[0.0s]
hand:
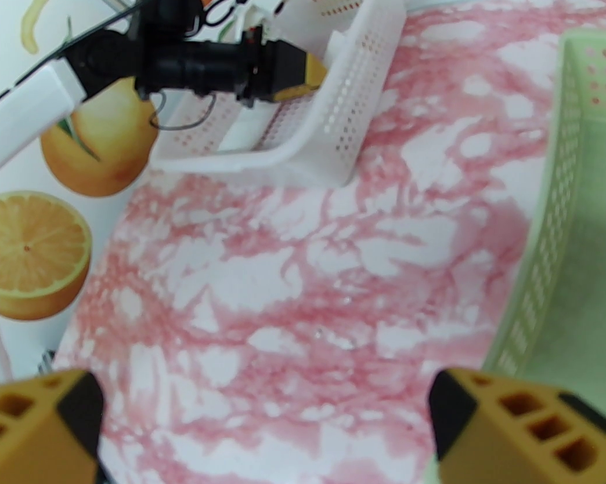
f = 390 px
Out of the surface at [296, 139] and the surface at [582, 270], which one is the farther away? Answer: surface at [296, 139]
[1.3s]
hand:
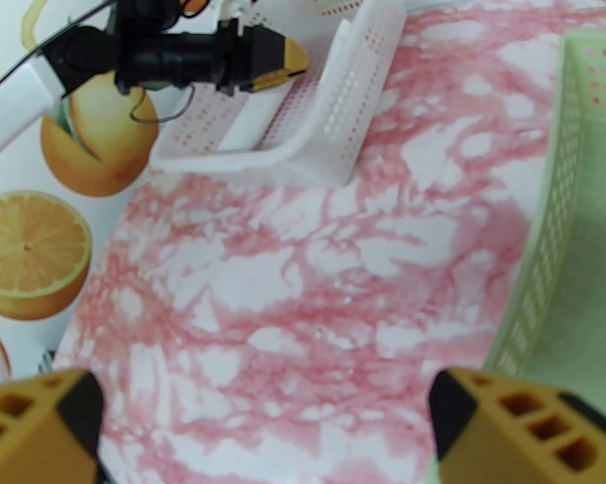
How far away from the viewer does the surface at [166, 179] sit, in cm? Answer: 62.7
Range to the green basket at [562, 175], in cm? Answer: 18.4
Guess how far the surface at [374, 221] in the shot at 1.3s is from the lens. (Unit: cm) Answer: 33.3
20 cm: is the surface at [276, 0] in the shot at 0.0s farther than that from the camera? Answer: Yes
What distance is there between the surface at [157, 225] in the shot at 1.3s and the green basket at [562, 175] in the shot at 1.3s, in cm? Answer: 54.2
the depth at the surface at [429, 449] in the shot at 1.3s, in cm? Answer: 21.6
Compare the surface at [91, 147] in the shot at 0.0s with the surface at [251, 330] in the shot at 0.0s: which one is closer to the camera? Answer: surface at [251, 330] in the shot at 0.0s
